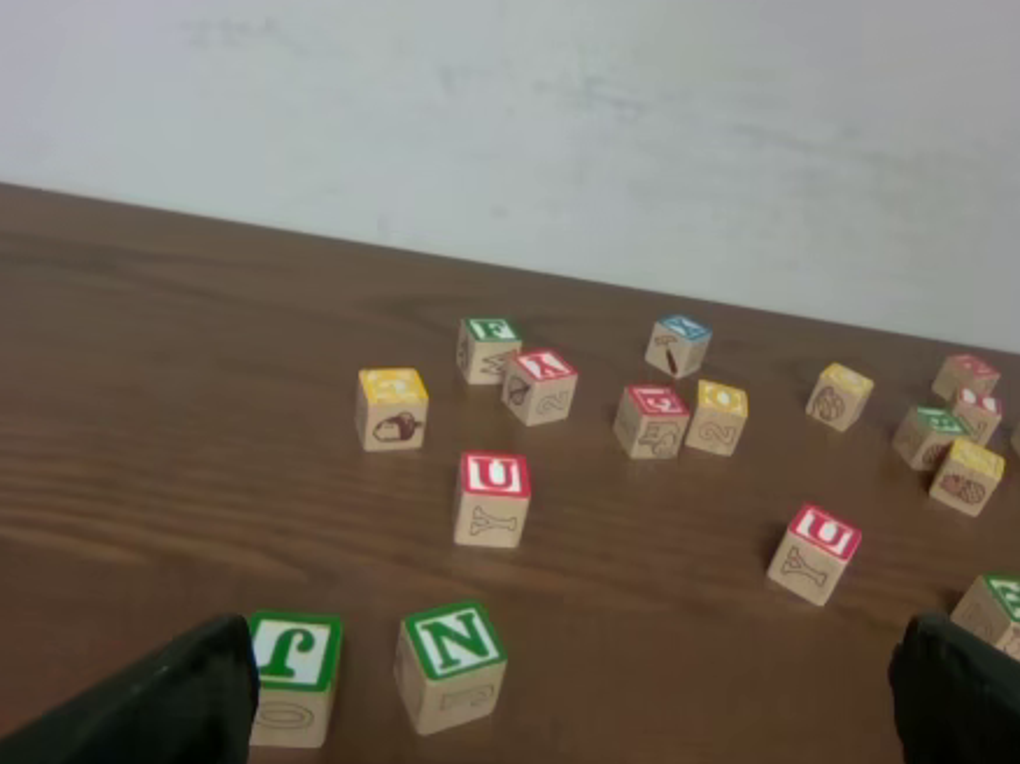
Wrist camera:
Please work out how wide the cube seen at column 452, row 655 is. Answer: 3.9 centimeters
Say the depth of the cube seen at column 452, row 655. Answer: 25.5 centimeters
